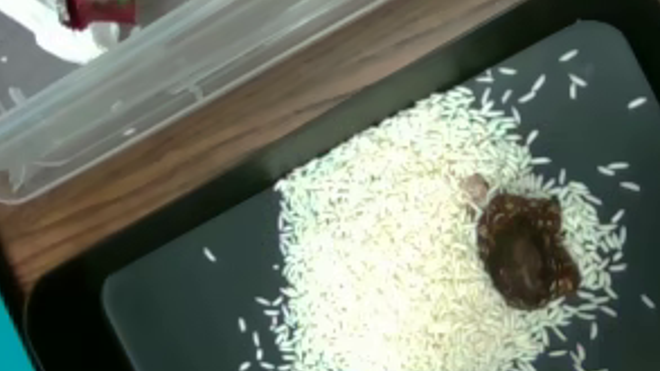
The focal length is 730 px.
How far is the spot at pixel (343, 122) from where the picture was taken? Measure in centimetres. The depth is 28.5 cm.
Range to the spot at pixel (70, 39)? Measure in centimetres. Its depth is about 30.0 cm.
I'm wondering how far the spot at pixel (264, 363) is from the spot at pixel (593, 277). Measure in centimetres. Estimated: 14.0 cm.
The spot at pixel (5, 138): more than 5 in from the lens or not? yes
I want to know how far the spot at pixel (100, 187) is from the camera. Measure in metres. 0.331 m, roughly.
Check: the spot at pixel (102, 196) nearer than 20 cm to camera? no
